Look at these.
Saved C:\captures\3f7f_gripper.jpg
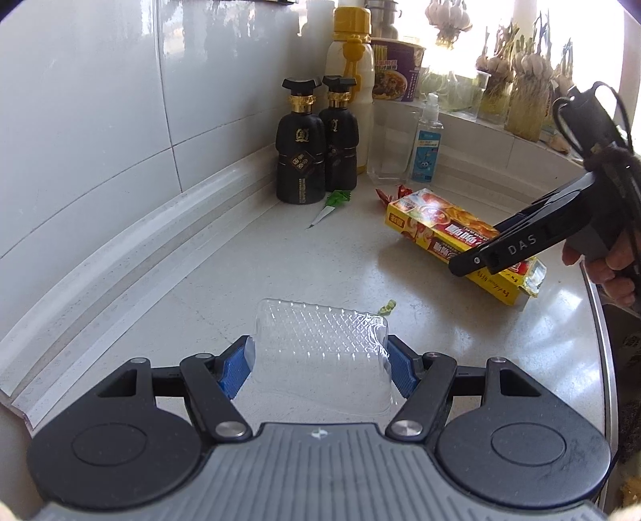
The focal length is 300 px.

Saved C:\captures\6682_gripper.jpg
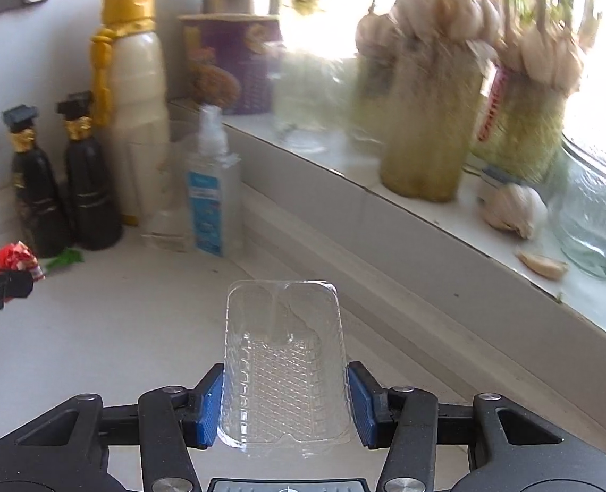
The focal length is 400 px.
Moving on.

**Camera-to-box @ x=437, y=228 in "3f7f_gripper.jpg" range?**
approx. 25.2 centimeters

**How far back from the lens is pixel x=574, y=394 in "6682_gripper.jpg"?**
approx. 18.0 centimeters

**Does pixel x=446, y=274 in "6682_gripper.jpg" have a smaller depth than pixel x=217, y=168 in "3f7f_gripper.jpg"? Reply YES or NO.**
YES

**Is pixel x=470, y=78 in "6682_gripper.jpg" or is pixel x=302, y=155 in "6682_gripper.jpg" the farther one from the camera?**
pixel x=302, y=155 in "6682_gripper.jpg"

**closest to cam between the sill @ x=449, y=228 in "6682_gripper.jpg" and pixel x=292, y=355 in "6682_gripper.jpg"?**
pixel x=292, y=355 in "6682_gripper.jpg"

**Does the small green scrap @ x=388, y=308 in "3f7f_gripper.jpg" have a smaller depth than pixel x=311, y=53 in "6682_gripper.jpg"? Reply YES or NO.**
YES

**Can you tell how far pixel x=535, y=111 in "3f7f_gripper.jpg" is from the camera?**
approx. 30.1 centimeters

